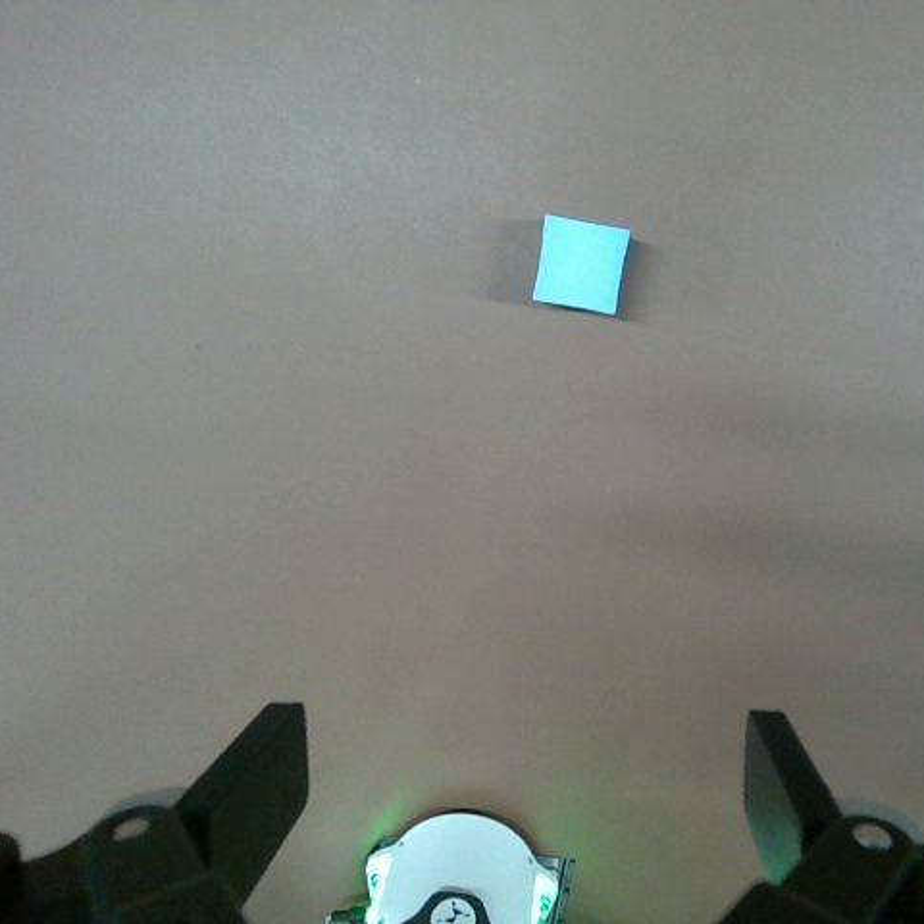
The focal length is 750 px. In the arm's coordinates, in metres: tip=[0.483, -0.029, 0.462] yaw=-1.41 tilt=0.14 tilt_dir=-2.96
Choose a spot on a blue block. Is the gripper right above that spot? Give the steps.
Blue block: at (582, 251)
Spot straight below the gripper: (559, 421)
Gap right in the picture ≈ 0.019 m
Gap up in the picture ≈ 0.131 m
Picture right, in the arm's axes = (cos(yaw), sin(yaw)) = (cos(-1.41), sin(-1.41)) = (0.160, -0.987)
Picture up, in the arm's axes = (-sin(yaw), cos(yaw)) = (0.987, 0.160)
Move = gap right × picture right + gap up × picture up = 0.019 × (0.160, -0.987) + 0.131 × (0.987, 0.160) = (0.132, 0.002) m
New position = tip + move = (0.483, -0.029) + (0.132, 0.002) = (0.615, -0.027) m
Length of the move = √(0.132² + 0.002²) = 0.132 m
Lined up (within 0.02 m)? 0.132 ≥ 0.02, so no
